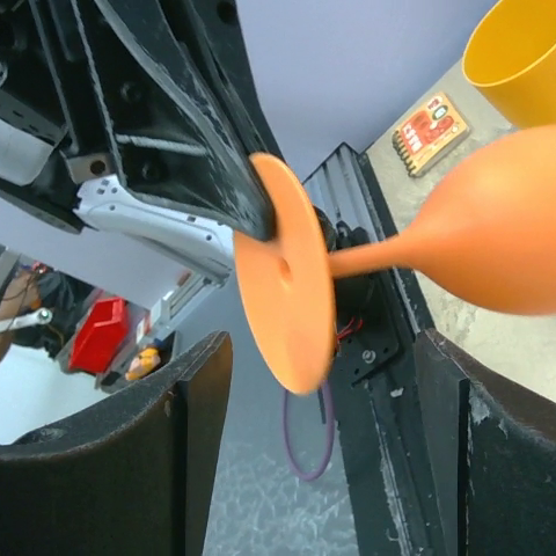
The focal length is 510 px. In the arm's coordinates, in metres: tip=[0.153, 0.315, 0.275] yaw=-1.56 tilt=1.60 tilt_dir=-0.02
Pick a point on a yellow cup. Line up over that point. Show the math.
Yellow cup: at (541, 66)
Going straight down, the gripper lands at: (322, 337)
Gap right in the picture ≈ 0.078 m
Gap up in the picture ≈ 0.193 m
Picture right, in the arm's axes = (cos(yaw), sin(yaw)) = (cos(-1.56), sin(-1.56)) = (0.011, -1.000)
Picture up, in the arm's axes = (-sin(yaw), cos(yaw)) = (1.000, 0.011)
Move = gap right · picture right + gap up · picture up = 0.078 · (0.011, -1.000) + 0.193 · (1.000, 0.011) = (0.194, -0.076) m
Goal = tip + move = (0.153, 0.315) + (0.194, -0.076) = (0.347, 0.239) m
Length of the move = √(0.194² + (-0.076)²) = 0.208 m
Lined up to begin with (within 0.02 m)? 0.208 ≥ 0.02, so no
